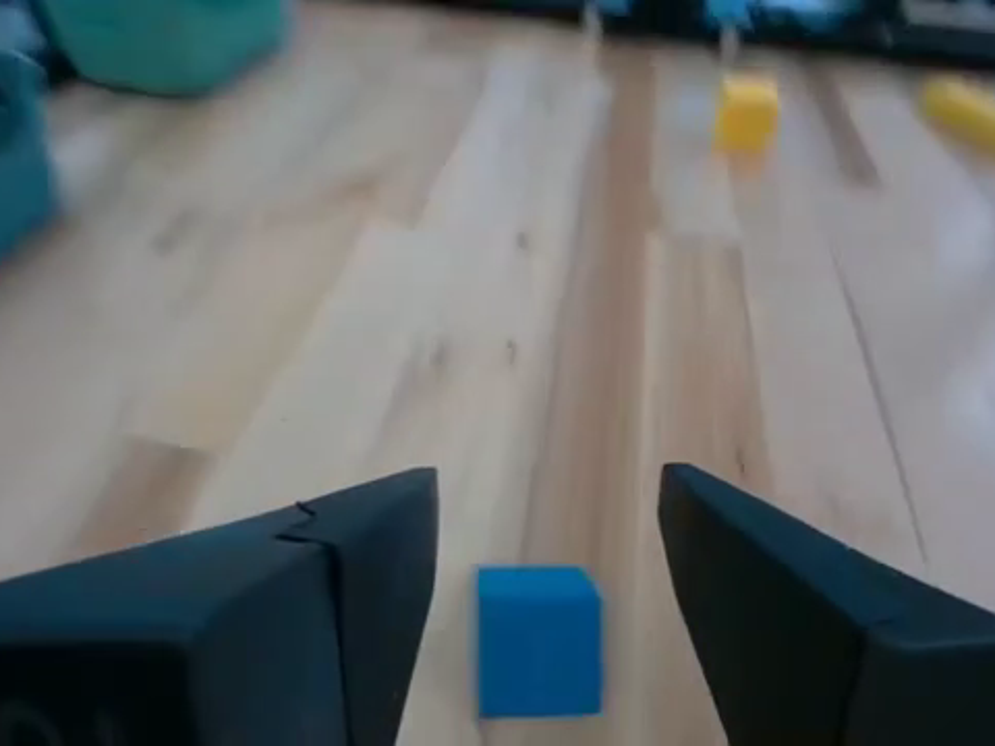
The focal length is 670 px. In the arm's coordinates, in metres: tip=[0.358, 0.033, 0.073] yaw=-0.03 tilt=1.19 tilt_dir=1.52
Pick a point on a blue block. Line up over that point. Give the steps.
Blue block: at (542, 608)
Spot straight below the gripper: (507, 700)
Error right in the image ≈ 0.008 m
Error up in the image ≈ 0.020 m
Image right, in the arm's axes = (cos(yaw), sin(yaw)) = (cos(-0.03), sin(-0.03)) = (1.000, -0.030)
Image up, in the arm's axes = (-sin(yaw), cos(yaw)) = (0.030, 1.000)
Move = error right * image right + error up * image up = 0.008 * (1.000, -0.030) + 0.020 * (0.030, 1.000) = (0.009, 0.020) m
Target = tip + move = (0.358, 0.033) + (0.009, 0.020) = (0.367, 0.053) m
Distance to move = sqrt(0.009^2 + 0.020^2) = 0.022 m
Lined up before moving (within 0.02 m)? 0.022 >= 0.02, so no
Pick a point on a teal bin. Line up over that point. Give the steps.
Teal bin: at (168, 48)
Spot straight below the gripper: (507, 700)
Error right in the image ≈ -0.188 m
Error up in the image ≈ 0.333 m
Image right, in the arm's axes = (cos(yaw), sin(yaw)) = (cos(-0.03), sin(-0.03)) = (1.000, -0.030)
Image up, in the arm's axes = (-sin(yaw), cos(yaw)) = (0.030, 1.000)
Move = error right * image right + error up * image up = -0.188 * (1.000, -0.030) + 0.333 * (0.030, 1.000) = (-0.178, 0.339) m
Target = tip + move = (0.358, 0.033) + (-0.178, 0.339) = (0.180, 0.372) m
Distance to move = sqrt((-0.178)^2 + 0.339^2) = 0.383 m
Lined up before moving (within 0.02 m)? 0.383 >= 0.02, so no
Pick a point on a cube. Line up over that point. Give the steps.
Cube: at (749, 92)
Spot straight below the gripper: (507, 700)
Error right in the image ≈ 0.142 m
Error up in the image ≈ 0.330 m
Image right, in the arm's axes = (cos(yaw), sin(yaw)) = (cos(-0.03), sin(-0.03)) = (1.000, -0.030)
Image up, in the arm's axes = (-sin(yaw), cos(yaw)) = (0.030, 1.000)
Move = error right * image right + error up * image up = 0.142 * (1.000, -0.030) + 0.330 * (0.030, 1.000) = (0.152, 0.326) m
Target = tip + move = (0.358, 0.033) + (0.152, 0.326) = (0.510, 0.359) m
Distance to move = sqrt(0.152^2 + 0.326^2) = 0.360 m
Lined up before moving (within 0.02 m)? 0.360 >= 0.02, so no
